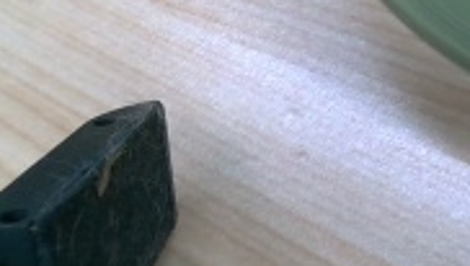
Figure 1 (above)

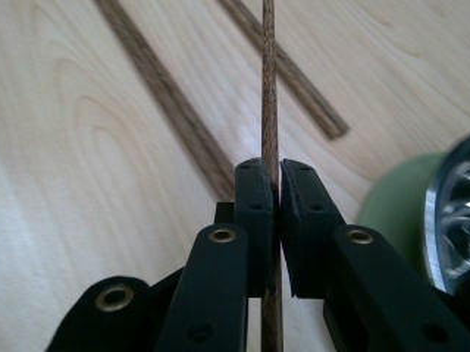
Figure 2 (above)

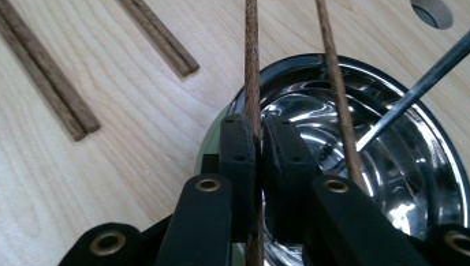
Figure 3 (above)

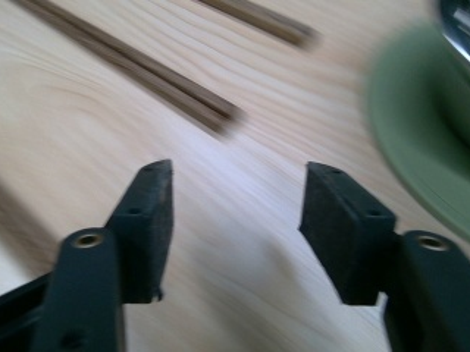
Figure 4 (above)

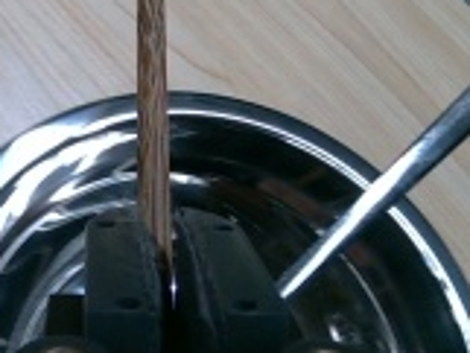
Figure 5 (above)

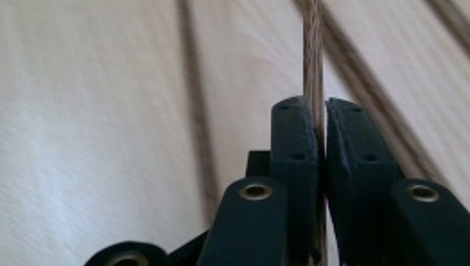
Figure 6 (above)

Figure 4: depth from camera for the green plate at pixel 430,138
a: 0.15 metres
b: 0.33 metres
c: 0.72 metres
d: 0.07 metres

a

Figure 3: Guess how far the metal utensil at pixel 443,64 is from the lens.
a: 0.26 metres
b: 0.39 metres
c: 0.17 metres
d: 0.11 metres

c

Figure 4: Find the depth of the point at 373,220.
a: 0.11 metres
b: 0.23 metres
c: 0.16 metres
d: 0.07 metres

d

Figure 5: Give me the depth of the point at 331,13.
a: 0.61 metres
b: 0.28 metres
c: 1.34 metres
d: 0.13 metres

b

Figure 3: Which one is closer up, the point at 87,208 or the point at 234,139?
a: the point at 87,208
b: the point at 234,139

b

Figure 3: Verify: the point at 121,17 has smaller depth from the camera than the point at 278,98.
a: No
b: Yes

a

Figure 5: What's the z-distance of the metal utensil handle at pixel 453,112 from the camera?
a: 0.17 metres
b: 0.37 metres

a

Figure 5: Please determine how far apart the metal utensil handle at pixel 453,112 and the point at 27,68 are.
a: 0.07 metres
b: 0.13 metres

b

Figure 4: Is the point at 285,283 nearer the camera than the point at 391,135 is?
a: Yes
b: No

a

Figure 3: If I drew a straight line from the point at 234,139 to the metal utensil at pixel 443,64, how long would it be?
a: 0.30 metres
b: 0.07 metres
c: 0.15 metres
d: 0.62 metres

c

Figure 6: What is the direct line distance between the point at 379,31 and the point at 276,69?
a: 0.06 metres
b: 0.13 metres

a

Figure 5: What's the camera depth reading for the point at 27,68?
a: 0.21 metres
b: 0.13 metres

a

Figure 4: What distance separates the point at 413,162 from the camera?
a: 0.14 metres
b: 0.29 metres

a

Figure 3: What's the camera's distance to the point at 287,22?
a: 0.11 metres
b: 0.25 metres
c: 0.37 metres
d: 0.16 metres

b

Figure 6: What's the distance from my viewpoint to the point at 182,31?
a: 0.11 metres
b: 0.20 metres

b

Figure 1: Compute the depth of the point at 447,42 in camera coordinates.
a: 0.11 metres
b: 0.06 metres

a

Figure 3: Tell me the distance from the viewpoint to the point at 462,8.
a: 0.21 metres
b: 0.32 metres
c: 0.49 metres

b

